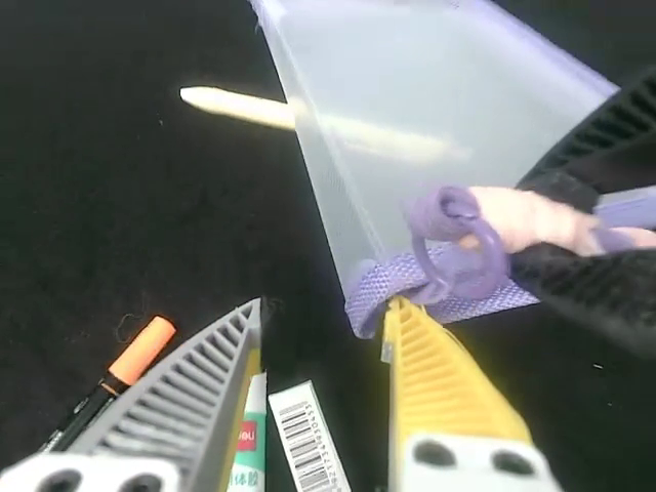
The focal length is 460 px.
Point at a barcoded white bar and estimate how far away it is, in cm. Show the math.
Pixel: (313, 460)
Opposite edges: (284, 451), (330, 436)
Size in pixels = √((330 - 284)² + (451 - 436)²) = 48 px
Real size ≈ 1.5 cm
Distance = focal length × real size / size in pixels = 460 × 1.5 / 48 = 14.4 cm
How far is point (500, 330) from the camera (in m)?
0.182
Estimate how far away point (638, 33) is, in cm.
26.8
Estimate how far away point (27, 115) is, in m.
0.248
